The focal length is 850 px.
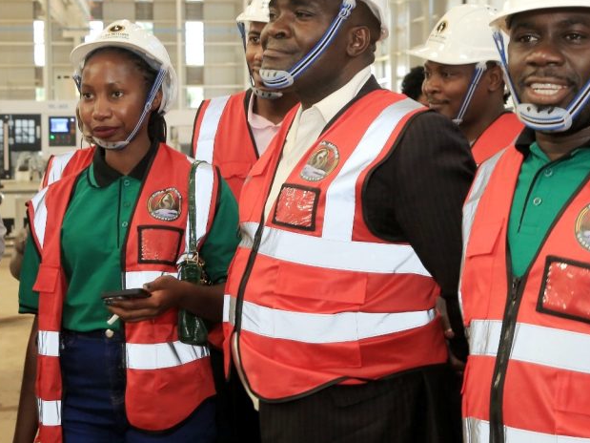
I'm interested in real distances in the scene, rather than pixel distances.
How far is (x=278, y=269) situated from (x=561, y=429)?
697 millimetres

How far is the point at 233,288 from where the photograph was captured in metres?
2.04

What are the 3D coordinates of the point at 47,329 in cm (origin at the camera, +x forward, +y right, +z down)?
(220, -63, 28)

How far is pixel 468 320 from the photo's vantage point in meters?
1.71

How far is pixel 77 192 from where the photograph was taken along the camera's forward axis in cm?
234

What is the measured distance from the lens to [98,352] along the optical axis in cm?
219

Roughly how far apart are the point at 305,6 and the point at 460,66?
61.0 inches

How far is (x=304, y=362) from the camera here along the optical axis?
1872 millimetres

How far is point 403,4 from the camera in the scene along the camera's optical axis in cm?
2124

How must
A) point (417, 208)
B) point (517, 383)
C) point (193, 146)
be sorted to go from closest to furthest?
1. point (517, 383)
2. point (417, 208)
3. point (193, 146)

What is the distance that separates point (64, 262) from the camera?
2.25 meters

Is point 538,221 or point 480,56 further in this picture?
point 480,56

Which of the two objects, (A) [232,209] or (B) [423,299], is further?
(A) [232,209]

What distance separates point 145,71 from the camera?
241 cm

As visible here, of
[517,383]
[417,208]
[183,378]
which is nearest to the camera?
[517,383]

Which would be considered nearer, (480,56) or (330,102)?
(330,102)

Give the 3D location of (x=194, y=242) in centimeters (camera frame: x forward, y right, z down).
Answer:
(229, -27, 6)

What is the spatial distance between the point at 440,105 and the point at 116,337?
188 centimetres

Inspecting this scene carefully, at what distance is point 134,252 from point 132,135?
1.12 feet

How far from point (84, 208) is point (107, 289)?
0.23 meters

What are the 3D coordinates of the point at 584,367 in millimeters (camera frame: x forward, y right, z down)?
(1473, 499, 250)

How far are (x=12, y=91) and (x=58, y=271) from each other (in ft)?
82.4

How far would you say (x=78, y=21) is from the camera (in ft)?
79.9
